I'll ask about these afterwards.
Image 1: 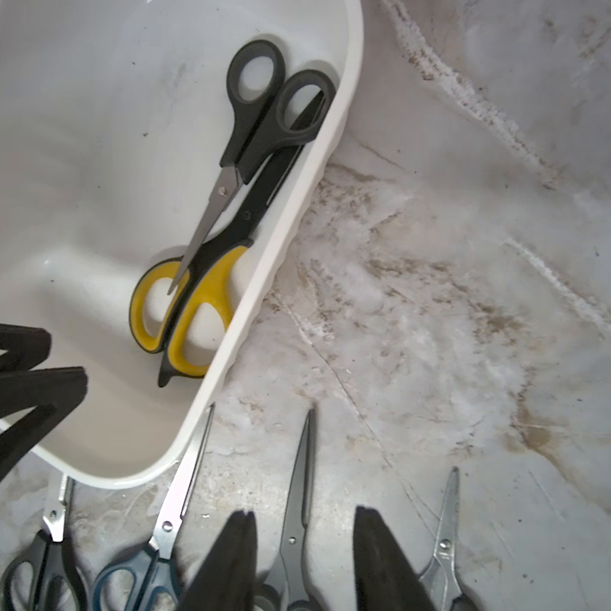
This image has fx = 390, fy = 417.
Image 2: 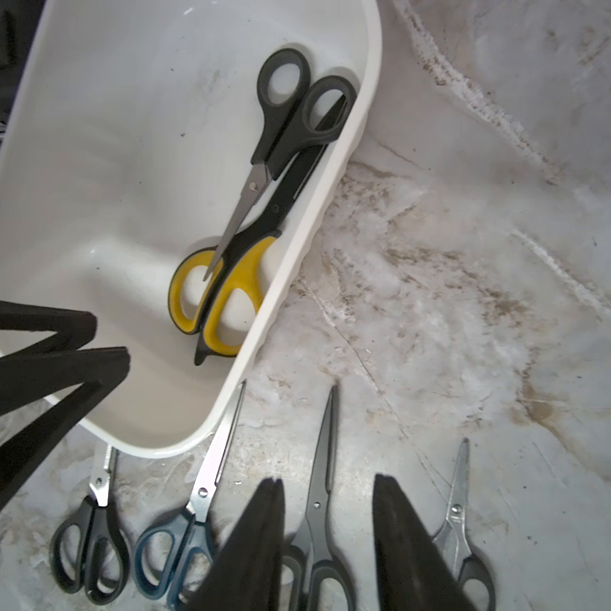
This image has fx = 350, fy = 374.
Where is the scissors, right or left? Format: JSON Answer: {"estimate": "left"}
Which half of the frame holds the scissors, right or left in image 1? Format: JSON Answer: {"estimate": "left"}
